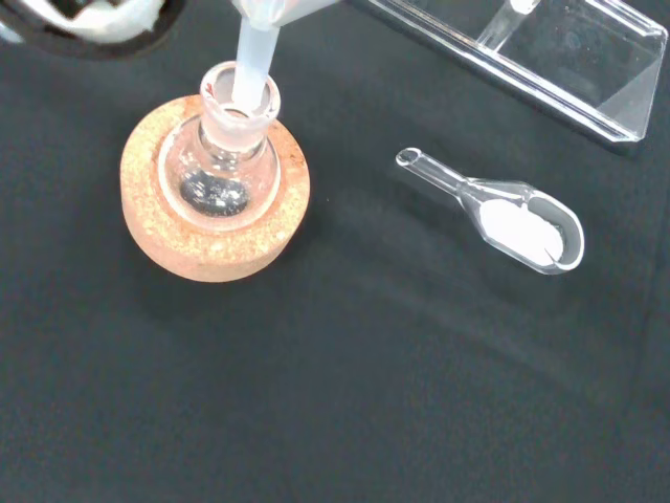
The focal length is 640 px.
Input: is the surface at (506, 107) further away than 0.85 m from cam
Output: No.
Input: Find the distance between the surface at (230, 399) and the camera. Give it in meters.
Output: Around 0.272 m.
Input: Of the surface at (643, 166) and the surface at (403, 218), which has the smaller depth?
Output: The surface at (403, 218).
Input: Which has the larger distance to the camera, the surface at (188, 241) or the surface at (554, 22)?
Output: The surface at (554, 22).
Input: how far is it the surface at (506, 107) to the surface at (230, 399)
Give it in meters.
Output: Around 0.225 m.
